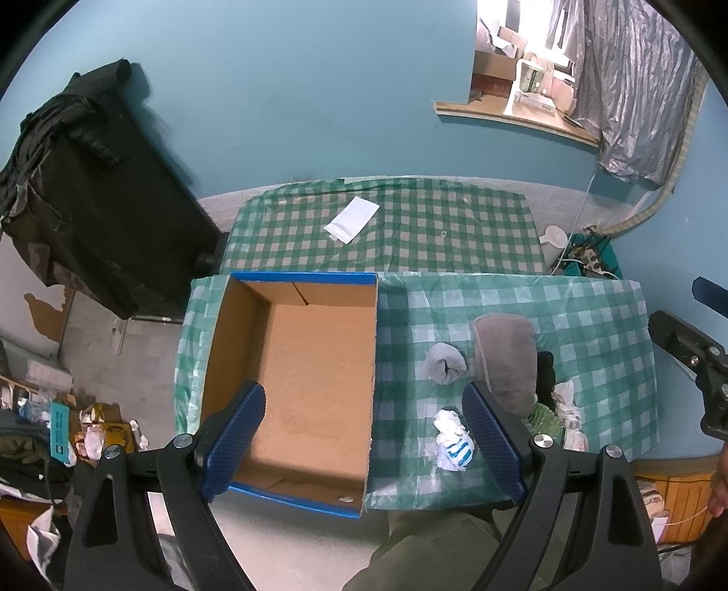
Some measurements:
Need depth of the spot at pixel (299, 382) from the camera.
About 42.4 cm from the camera.
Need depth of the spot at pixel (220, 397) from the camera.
About 35.6 cm from the camera.
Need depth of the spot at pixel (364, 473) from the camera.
About 36.0 cm from the camera.
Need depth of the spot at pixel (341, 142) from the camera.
About 82.1 cm from the camera.
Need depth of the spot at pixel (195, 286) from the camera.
About 51.9 cm from the camera.
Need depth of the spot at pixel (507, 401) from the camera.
About 32.9 cm from the camera.
